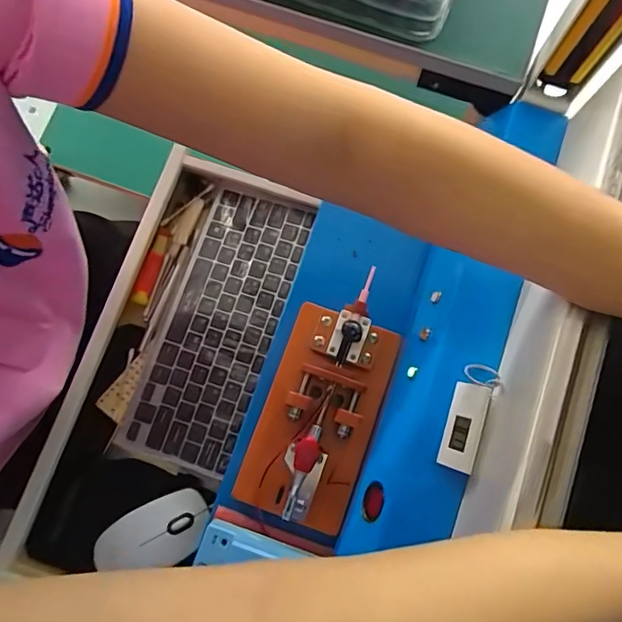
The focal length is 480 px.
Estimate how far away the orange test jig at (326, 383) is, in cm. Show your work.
Endpoints: (374, 266), (283, 520)
Real span: about 21.5 cm
Span in the image = sqrt((374 - 283)^2 + (520 - 266)^2) = 270 px
Depth = focal length * real span / span in the image = 480 * 21.5 / 270 = 38.2 cm
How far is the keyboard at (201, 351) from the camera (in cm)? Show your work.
Endpoints: (261, 196), (162, 467)
Real span: about 28.9 cm
Span in the image = sqrt((261 - 162)^2 + (467 - 196)^2) = 289 px
Depth = focal length * real span / span in the image = 480 * 28.9 / 289 = 48.0 cm
